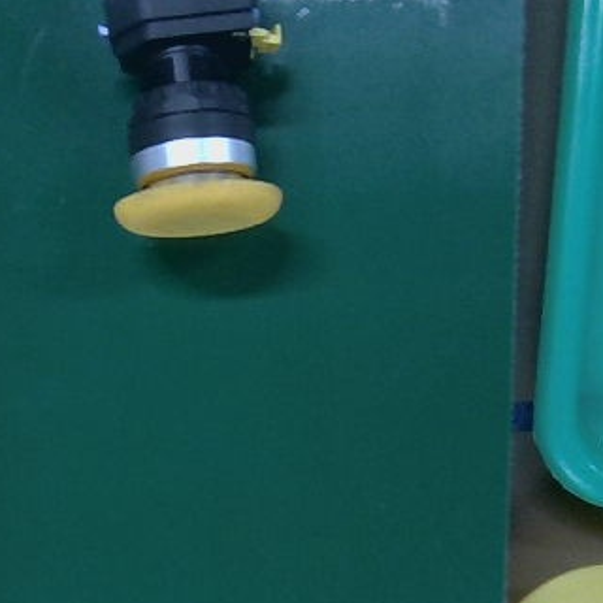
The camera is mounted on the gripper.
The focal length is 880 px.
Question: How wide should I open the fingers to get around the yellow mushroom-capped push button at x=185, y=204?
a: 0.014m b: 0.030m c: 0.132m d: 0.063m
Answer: a

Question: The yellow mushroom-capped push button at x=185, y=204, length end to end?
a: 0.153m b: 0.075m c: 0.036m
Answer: c

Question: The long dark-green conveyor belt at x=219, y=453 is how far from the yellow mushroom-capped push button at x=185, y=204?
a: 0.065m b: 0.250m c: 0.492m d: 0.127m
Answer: a

